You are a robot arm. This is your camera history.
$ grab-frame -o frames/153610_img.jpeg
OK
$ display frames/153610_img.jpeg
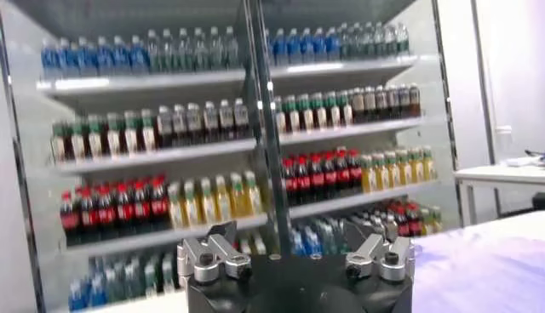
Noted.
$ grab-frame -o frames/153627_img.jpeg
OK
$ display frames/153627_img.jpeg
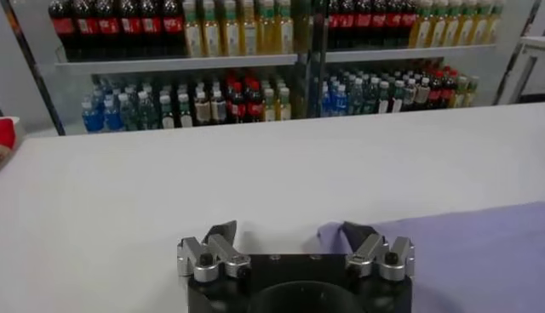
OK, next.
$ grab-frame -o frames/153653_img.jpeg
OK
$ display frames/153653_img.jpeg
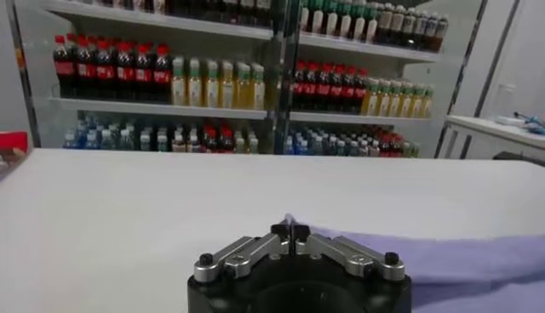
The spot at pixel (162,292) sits 0.24 m from the camera.
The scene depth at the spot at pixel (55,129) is 1.17 m.
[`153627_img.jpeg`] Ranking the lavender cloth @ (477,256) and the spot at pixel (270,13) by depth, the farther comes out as the spot at pixel (270,13).
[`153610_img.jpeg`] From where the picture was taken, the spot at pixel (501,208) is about 2.41 m away.
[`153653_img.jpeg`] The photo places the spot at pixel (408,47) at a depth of 1.49 m.
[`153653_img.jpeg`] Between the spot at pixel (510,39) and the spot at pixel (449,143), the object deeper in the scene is the spot at pixel (510,39).
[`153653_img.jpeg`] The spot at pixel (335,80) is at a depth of 1.41 m.
